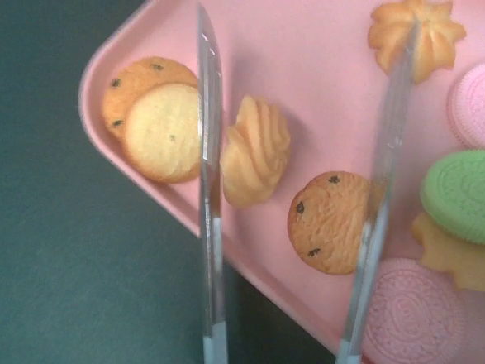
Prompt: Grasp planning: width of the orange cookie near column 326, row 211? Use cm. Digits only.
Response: 3.0

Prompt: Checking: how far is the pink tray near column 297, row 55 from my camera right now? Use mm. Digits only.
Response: 164

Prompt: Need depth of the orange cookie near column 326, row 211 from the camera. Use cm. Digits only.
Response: 14.4

